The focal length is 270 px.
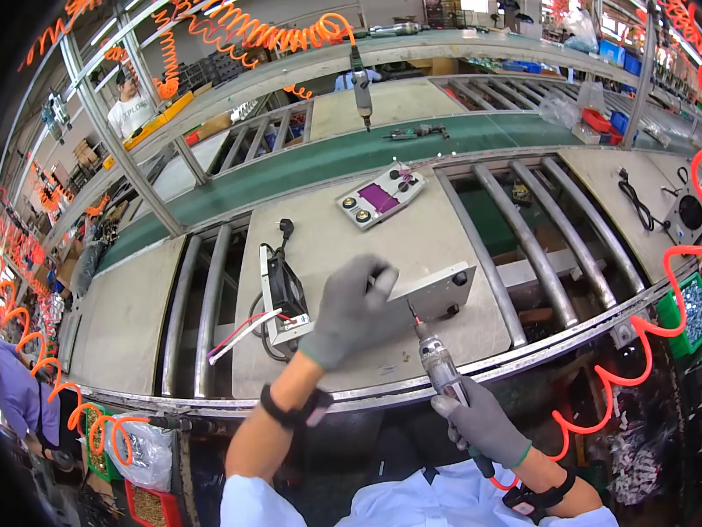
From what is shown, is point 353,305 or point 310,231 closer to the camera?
point 353,305

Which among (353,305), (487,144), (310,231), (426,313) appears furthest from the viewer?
(487,144)

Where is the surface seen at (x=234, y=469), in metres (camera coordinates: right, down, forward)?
(-0.167, 0.274, 0.262)

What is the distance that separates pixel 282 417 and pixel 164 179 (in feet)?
5.88

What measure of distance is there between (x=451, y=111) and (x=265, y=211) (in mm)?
919

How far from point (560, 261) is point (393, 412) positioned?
2.475 ft

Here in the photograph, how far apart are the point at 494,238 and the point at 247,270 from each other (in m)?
1.70

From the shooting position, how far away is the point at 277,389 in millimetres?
300

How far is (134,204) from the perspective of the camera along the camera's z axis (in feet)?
3.88

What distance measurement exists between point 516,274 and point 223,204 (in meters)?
1.17

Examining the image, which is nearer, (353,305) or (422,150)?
(353,305)

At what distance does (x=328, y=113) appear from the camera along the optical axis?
3.930ft

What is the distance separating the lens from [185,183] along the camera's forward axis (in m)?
1.23

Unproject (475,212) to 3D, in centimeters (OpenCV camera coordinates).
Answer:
(87.0, -36.4, 173.5)

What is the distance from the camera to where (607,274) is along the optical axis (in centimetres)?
90.7

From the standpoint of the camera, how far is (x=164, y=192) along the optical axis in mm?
1266

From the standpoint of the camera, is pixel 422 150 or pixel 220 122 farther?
pixel 220 122

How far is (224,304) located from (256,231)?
0.52 meters

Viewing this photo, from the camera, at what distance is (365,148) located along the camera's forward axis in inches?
36.76

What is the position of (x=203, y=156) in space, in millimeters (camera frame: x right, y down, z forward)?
(-912, -646, 1370)

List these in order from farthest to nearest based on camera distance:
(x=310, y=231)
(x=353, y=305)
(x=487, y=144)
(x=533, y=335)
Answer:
(x=533, y=335)
(x=487, y=144)
(x=310, y=231)
(x=353, y=305)

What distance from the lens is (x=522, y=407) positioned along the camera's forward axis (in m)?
0.97

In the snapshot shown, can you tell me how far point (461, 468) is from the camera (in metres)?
0.39
